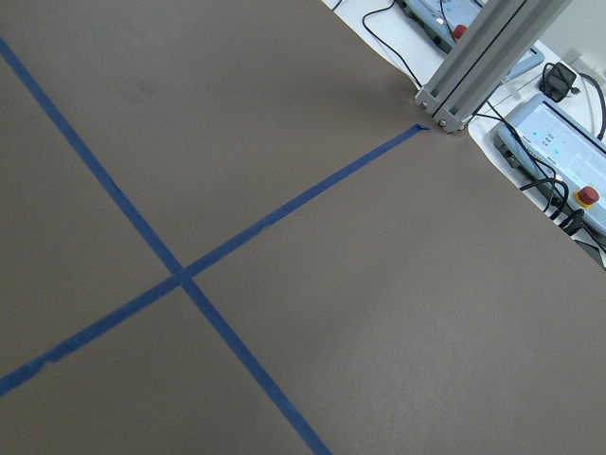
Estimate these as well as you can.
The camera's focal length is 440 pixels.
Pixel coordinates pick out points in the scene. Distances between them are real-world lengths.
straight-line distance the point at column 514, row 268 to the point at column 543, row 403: 0.135 meters
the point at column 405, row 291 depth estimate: 0.399 meters
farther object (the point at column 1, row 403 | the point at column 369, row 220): the point at column 369, row 220
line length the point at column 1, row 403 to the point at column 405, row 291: 0.310 meters
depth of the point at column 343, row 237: 0.407 meters
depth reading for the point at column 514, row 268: 0.463 meters
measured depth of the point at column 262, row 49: 0.510 meters
